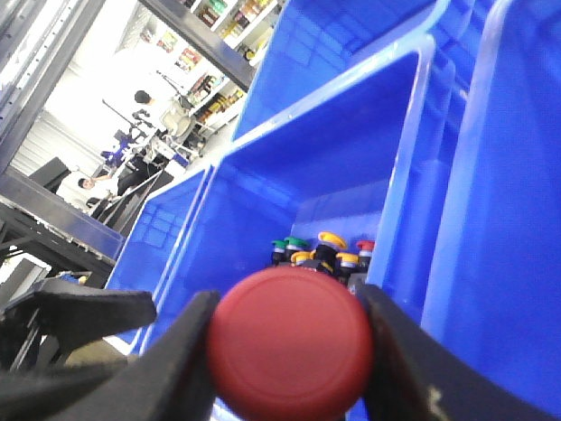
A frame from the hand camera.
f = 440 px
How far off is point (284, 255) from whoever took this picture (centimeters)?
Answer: Approx. 67.9 centimeters
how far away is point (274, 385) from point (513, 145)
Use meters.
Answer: Approx. 0.247 meters
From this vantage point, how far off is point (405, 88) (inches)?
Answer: Approx. 16.1 inches
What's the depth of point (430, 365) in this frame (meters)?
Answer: Approx. 0.077 meters
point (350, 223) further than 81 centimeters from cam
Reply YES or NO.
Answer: NO
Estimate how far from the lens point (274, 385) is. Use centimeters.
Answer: Approx. 9.2 centimeters
